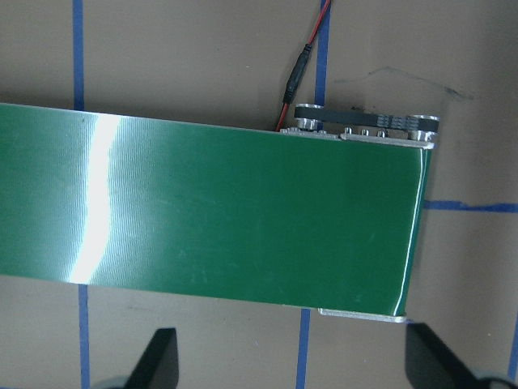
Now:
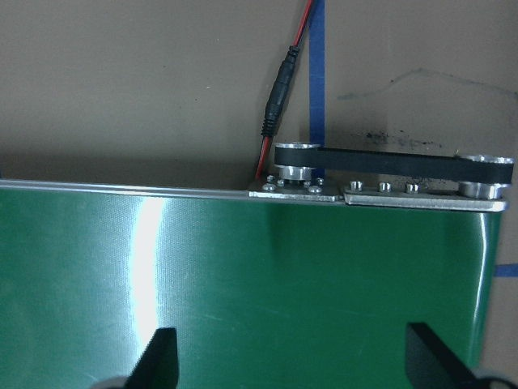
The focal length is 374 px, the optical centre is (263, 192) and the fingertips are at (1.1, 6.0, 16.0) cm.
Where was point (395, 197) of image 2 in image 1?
[371, 136]
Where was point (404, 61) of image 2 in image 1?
[378, 61]
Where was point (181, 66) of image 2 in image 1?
[230, 50]
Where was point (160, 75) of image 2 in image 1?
[214, 55]
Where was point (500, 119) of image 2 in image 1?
[435, 103]
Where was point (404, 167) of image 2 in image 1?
[376, 121]
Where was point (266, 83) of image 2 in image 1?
[287, 67]
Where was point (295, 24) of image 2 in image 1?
[309, 30]
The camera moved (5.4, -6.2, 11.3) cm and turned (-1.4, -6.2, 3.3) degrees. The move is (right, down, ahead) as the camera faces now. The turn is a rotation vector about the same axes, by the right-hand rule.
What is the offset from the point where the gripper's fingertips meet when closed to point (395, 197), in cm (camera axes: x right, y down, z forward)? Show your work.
Match in image 1: (371, 136)
Lens distortion: small
Without the rotation = (371, 136) rotated by (1.4, 6.2, -3.3) degrees = (413, 117)
Disparity in y = 117 - 197 = -80 px
Pixels from centre = 117 - 192 = -75 px
Depth = (focal length * move down - pixels from centre * move ahead) / disparity = (374 * (-6.2) - (-75) * 11.3) / (-80) = (-2318.8 - (-847.5)) / (-80) = -1471.3 / (-80) = 18.4 cm
Right of the camera = (x - centre x) * depth / focal length = (395 - 263) * 18.4 / 374 = 6.5 cm
Down from the camera = (y - centre y) * depth / focal length = (197 - 192) * 18.4 / 374 = 0.2 cm
From the fingertips = (right, down, depth) - fingertips = (6.5, 0.2, 18.4) - (1.1, 6.0, 16.0) = (5.4, -5.8, 2.4) cm
Would closing now pinch that exact spot? no
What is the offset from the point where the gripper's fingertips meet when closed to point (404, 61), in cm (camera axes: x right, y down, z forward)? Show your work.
Match in image 1: (378, 61)
Lens distortion: small
Without the rotation = (378, 61) rotated by (1.4, 6.2, -3.3) degrees = (417, 37)
Disparity in y = 37 - 61 = -24 px
Pixels from centre = 37 - 192 = -155 px
Depth = (focal length * move down - pixels from centre * move ahead) / disparity = (374 * (-6.2) - (-155) * 11.3) / (-24) = (-2318.8 - (-1751.5)) / (-24) = -567.3 / (-24) = 23.6 cm
Right of the camera = (x - centre x) * depth / focal length = (404 - 263) * 23.6 / 374 = 8.9 cm
Down from the camera = (y - centre y) * depth / focal length = (61 - 192) * 23.6 / 374 = -8.3 cm
From the fingertips = (right, down, depth) - fingertips = (8.9, -8.3, 23.6) - (1.1, 6.0, 16.0) = (7.8, -14.3, 7.6) cm
Would closing now pinch that exact spot? no
